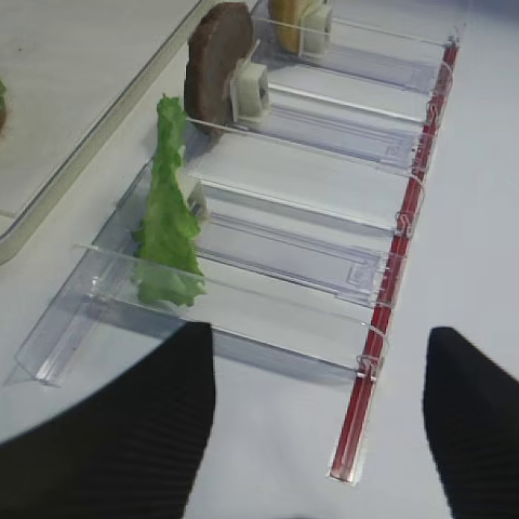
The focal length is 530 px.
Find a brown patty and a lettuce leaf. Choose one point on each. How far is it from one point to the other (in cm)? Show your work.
Brown patty: pixel (222, 38), depth ≈ 33.9 cm
Lettuce leaf: pixel (169, 229), depth ≈ 26.9 cm
Offset across the image ≈ 12.5 cm
Depth offset = 33.9 − 26.9 = 7.0 cm
Total distance = √(offset across the image² + depth offset²) = √(12.5² + 7.0²) = 14.3 cm
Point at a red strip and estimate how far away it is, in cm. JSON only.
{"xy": [361, 395], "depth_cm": 28.9}
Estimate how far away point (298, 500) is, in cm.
25.6
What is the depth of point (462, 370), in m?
0.096
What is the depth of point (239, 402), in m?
0.283
